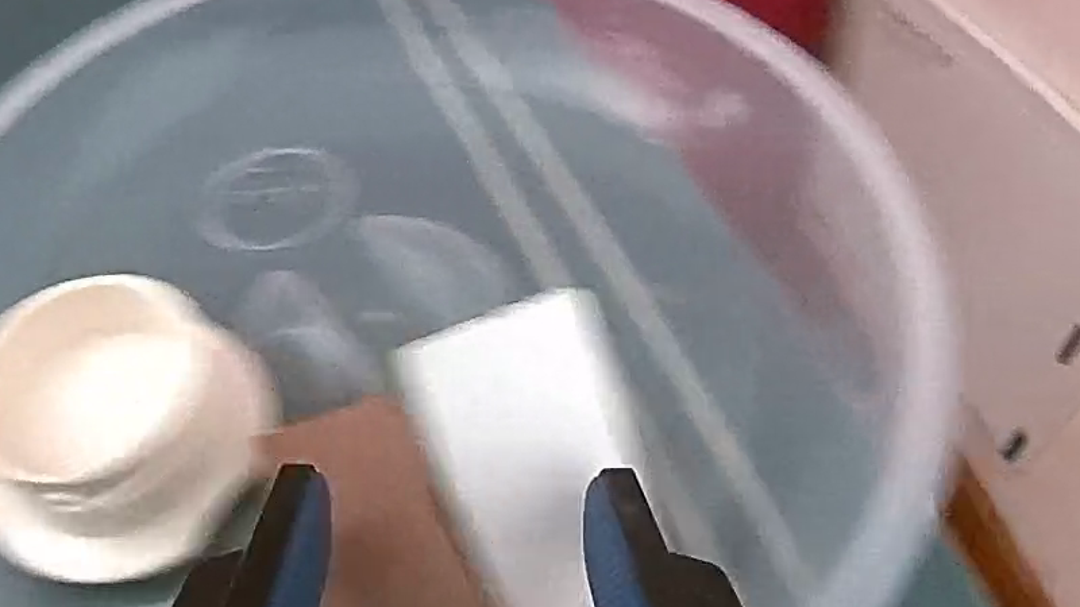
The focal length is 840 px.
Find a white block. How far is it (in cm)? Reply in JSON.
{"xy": [519, 406], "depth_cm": 12.6}
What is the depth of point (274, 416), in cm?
16.5
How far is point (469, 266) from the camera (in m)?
0.19
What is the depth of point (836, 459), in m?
0.14
